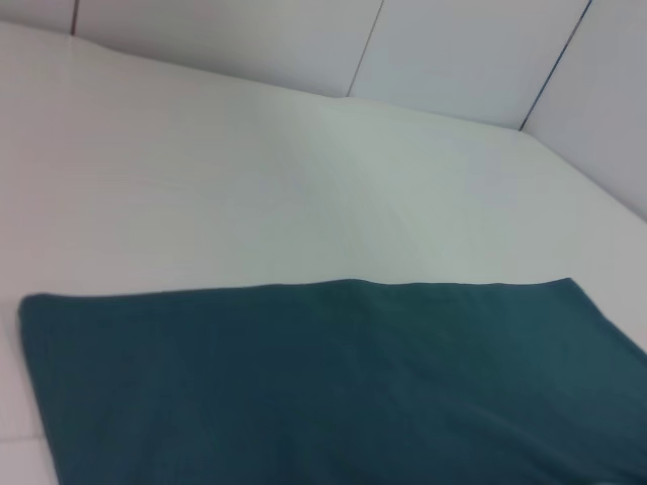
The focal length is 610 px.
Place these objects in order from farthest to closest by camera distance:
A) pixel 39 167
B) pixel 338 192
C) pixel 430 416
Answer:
1. pixel 338 192
2. pixel 39 167
3. pixel 430 416

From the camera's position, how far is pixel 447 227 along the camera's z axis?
662 millimetres

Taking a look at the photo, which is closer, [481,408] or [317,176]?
[481,408]

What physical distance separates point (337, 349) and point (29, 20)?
1.826ft

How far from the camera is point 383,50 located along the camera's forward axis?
899 millimetres

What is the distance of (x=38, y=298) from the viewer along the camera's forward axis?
37.5cm

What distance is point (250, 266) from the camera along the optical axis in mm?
477

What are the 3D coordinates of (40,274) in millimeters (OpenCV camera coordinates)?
(-174, 18, 393)

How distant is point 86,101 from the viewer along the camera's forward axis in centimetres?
61.7

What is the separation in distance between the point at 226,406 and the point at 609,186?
82.7 centimetres

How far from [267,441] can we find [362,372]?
0.321 ft

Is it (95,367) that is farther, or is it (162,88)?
(162,88)

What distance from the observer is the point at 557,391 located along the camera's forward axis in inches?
18.76

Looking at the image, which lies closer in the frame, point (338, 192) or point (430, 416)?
point (430, 416)

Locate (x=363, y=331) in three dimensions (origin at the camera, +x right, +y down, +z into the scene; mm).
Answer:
(34, 64, 455)

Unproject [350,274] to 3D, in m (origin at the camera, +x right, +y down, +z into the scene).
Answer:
(0.028, 0.024, 0.516)

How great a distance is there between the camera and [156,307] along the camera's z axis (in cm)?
40.2

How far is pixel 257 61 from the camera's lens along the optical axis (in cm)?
83.5

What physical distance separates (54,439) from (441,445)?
0.732ft

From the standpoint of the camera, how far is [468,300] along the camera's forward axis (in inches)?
21.47

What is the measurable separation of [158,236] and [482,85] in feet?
2.379

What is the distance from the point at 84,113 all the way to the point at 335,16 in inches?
15.40

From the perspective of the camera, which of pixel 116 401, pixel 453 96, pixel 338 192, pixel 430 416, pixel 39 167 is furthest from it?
pixel 453 96
